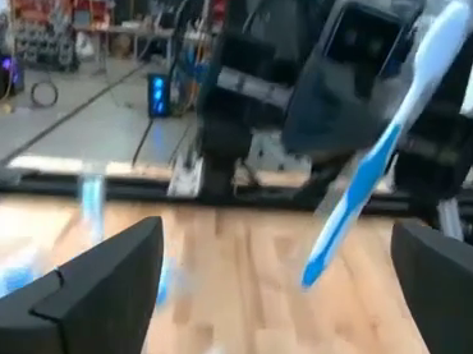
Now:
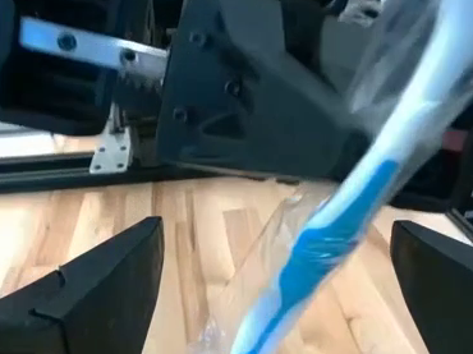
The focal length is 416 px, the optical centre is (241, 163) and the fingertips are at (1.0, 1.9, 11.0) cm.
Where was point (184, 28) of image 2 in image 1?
[303, 79]
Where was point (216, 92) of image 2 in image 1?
[317, 112]
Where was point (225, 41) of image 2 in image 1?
[323, 87]
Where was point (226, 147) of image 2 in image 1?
[322, 138]
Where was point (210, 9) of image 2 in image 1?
[316, 71]
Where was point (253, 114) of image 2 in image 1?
[336, 122]
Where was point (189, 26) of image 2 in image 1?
[306, 78]
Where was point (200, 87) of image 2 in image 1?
[309, 109]
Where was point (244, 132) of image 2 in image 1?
[332, 130]
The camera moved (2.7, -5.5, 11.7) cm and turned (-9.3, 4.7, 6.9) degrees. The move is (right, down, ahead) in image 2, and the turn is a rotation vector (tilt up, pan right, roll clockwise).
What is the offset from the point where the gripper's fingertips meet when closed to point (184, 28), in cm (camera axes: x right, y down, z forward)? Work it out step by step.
In image 1: (303, 79)
Lens distortion: small
With the camera's turn undone = (303, 79) rotated by (9.3, -4.7, -6.9) degrees = (256, 2)
Disparity in x = 256 - 184 = 72 px
Pixels from centre = 256 - 241 = 15 px
Depth = (focal length × move right - pixels from centre × move ahead) / disparity = (416 × 2.7 - 15 × 11.7) / 72 = (1123.2 - 175.5) / 72 = 947.7 / 72 = 13.2 cm
Right of the camera = (x - centre x) × depth / focal length = (184 - 241) × 13.2 / 416 = -1.8 cm
Down from the camera = (y - centre y) × depth / focal length = (28 - 163) × 13.2 / 416 = -4.3 cm
From the fingertips = (right, down, depth) - fingertips = (-1.8, -4.3, 13.2) - (1.0, 1.9, 11.0) = (-2.8, -6.2, 2.2) cm
Would closing now pinch that exact spot? no
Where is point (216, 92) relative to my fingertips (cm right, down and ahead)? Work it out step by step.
In image 1: (317, 112)
Lens distortion: small
With the camera's turn undone = (317, 112) rotated by (9.3, -4.7, -6.9) degrees = (273, 35)
Disparity in x = 273 - 216 = 57 px
Pixels from centre = 273 - 241 = 32 px
Depth = (focal length × move right - pixels from centre × move ahead) / disparity = (416 × 2.7 - 32 × 11.7) / 57 = (1123.2 - 374.4) / 57 = 748.8 / 57 = 13.1 cm
Right of the camera = (x - centre x) × depth / focal length = (216 - 241) × 13.1 / 416 = -0.8 cm
Down from the camera = (y - centre y) × depth / focal length = (92 - 163) × 13.1 / 416 = -2.2 cm
From the fingertips = (right, down, depth) - fingertips = (-0.8, -2.2, 13.1) - (1.0, 1.9, 11.0) = (-1.8, -4.1, 2.1) cm
Would closing now pinch that exact spot? no
